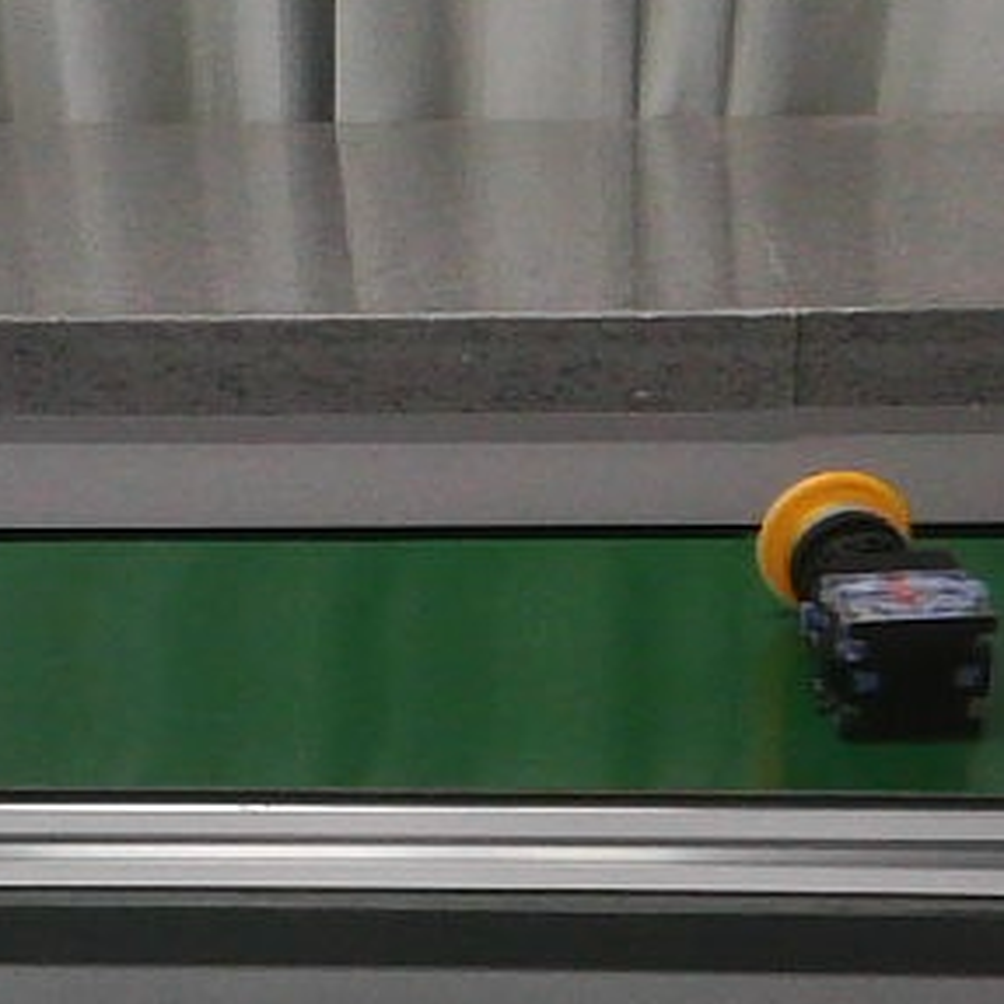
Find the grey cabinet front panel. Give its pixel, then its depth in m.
(949, 481), 0.680 m
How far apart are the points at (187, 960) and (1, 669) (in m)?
0.08
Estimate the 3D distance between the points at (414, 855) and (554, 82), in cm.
96.5
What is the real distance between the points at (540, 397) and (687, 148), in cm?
62.4
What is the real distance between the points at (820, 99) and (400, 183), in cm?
30.7
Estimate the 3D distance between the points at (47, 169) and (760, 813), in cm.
113.4
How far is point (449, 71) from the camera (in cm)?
126.0
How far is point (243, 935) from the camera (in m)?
0.43
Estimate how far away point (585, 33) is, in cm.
120.0
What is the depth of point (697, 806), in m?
0.36
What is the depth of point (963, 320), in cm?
63.9
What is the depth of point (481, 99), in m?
1.25
